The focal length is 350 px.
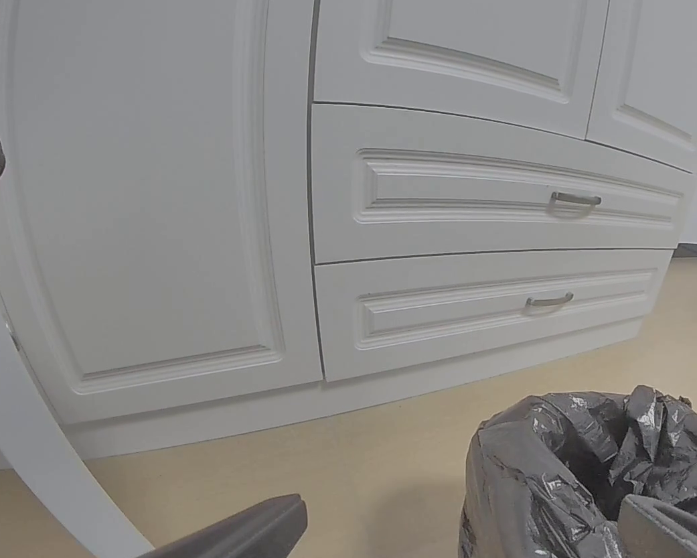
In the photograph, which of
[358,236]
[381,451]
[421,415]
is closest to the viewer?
[358,236]

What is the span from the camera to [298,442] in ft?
1.65

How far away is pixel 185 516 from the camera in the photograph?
39.3 centimetres

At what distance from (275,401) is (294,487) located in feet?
0.42

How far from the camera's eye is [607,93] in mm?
409

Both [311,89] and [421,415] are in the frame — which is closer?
[311,89]

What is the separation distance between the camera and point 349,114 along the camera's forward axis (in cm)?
37.5

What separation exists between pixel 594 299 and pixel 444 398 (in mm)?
371

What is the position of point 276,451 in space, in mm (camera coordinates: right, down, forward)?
(-118, 249, 492)

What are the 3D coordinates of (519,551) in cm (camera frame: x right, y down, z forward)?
(7.1, 12.7, 11.6)

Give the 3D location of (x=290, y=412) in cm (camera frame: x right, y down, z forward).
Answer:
(-9.7, 20.2, 52.7)

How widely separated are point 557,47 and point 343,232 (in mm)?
381

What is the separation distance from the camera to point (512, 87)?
390 mm

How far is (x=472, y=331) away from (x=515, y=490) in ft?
1.33

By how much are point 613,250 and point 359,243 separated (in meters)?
0.49

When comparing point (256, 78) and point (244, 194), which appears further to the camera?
point (244, 194)

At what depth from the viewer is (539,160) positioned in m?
0.43

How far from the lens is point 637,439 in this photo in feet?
0.61

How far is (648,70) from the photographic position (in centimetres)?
39.8

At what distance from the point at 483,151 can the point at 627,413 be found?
35.4 centimetres

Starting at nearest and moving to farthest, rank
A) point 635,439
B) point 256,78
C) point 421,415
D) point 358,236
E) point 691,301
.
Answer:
1. point 635,439
2. point 256,78
3. point 358,236
4. point 421,415
5. point 691,301

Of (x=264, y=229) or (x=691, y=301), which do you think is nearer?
(x=264, y=229)

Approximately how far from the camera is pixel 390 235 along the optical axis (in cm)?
44.2
